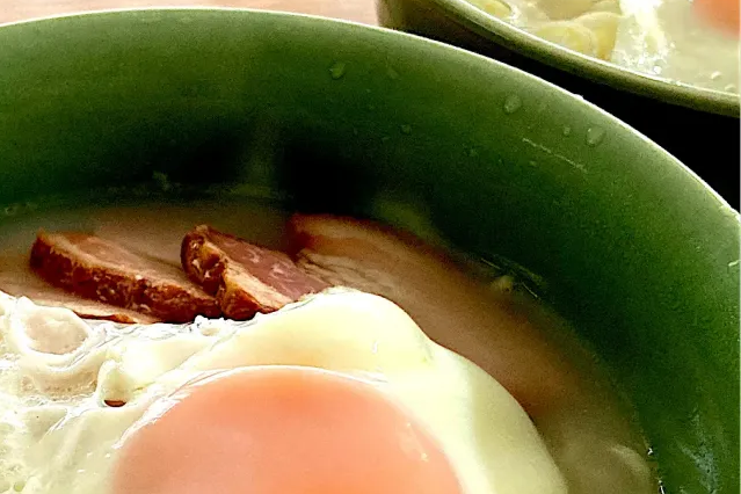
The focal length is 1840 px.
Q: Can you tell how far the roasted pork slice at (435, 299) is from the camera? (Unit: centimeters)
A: approx. 30.5 centimeters
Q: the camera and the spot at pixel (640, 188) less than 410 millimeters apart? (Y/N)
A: Y
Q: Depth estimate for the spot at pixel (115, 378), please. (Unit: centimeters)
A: approx. 27.1 centimeters
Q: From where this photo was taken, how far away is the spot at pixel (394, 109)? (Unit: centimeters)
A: approx. 29.9 centimeters
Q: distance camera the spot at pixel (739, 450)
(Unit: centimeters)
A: approx. 24.8 centimeters
